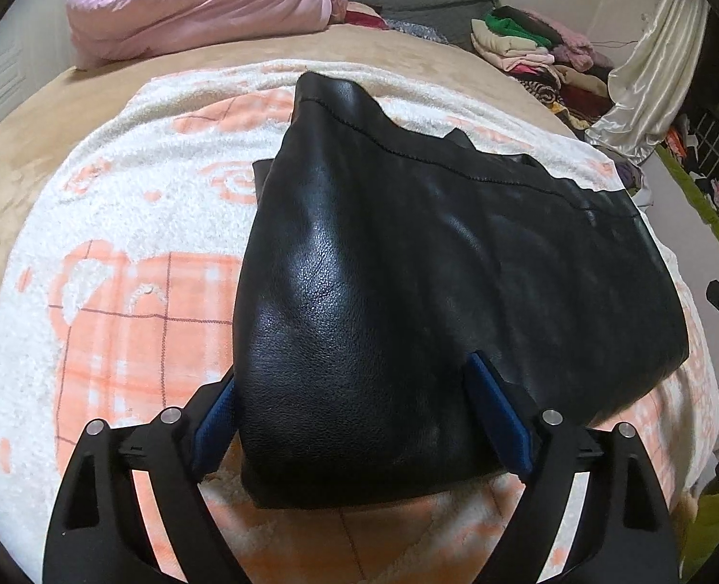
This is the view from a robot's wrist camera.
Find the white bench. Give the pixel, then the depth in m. I don't see a white bench.
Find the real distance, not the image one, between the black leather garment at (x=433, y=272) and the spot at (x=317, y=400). 0.081 metres.
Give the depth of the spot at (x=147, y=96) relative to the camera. 0.241 metres.
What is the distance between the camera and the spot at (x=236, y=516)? 0.091 metres.
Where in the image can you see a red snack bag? There isn't a red snack bag in this view.
